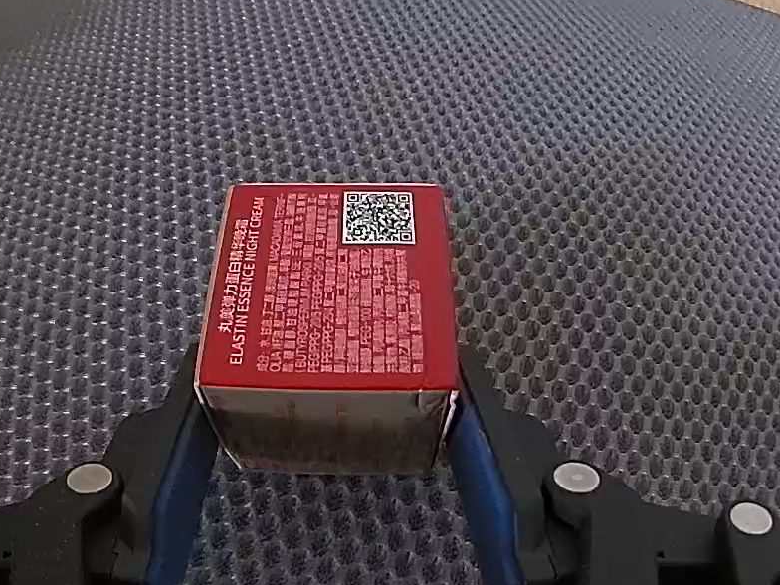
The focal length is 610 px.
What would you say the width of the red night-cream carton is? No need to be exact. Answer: I'd estimate 42 millimeters.
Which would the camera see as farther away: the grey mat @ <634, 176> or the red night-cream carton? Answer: The grey mat is the more distant one.
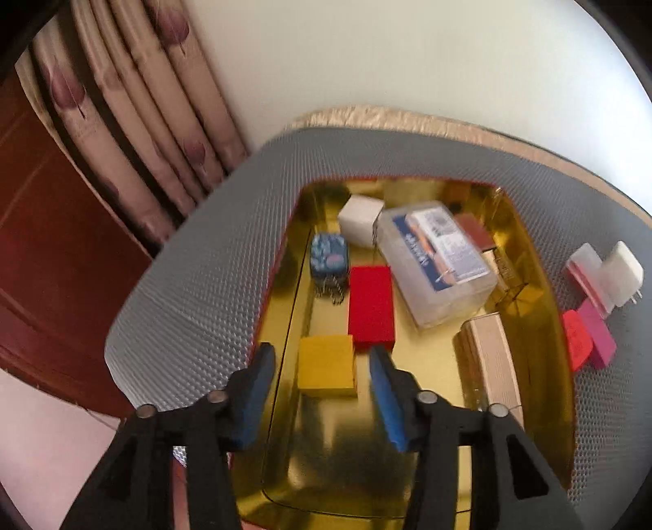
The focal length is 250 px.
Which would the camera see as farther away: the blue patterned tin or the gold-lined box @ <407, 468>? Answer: The blue patterned tin is the more distant one.
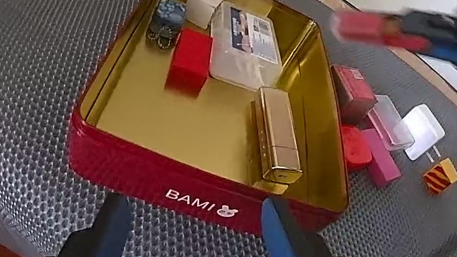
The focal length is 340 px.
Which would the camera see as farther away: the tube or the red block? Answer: The red block is the more distant one.
